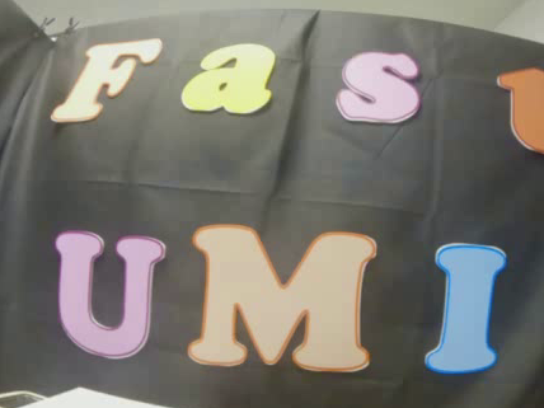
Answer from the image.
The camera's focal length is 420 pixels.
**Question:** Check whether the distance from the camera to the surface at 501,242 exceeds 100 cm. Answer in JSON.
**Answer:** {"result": false}

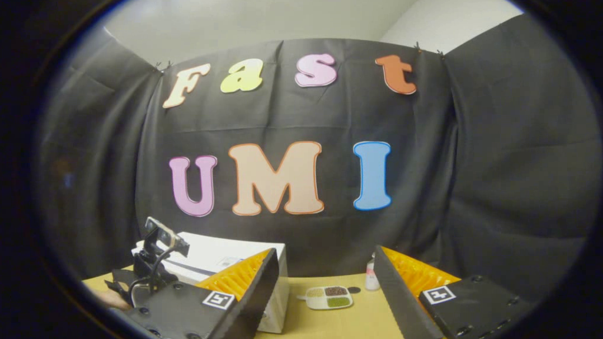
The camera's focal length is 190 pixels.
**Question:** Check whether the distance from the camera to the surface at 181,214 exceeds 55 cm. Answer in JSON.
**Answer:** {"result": true}

